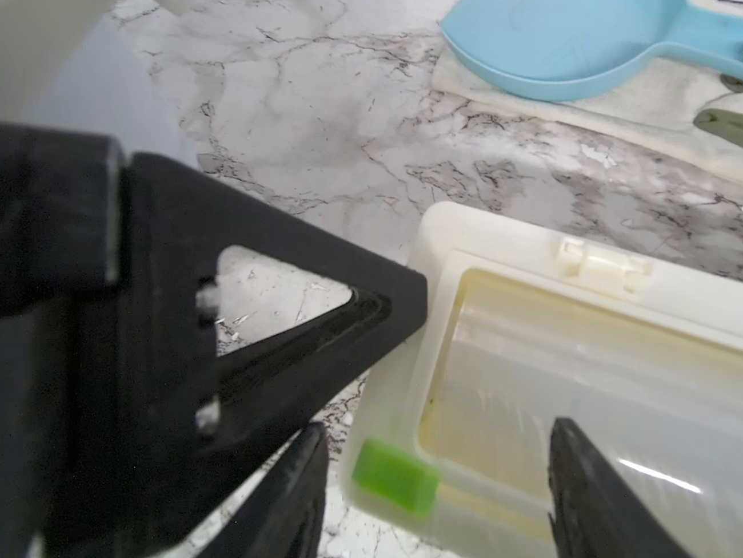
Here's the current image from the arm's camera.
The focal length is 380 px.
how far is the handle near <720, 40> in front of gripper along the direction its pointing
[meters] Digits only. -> 0.166
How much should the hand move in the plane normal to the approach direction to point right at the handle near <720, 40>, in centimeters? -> 15.7 to the right, 7.9 up
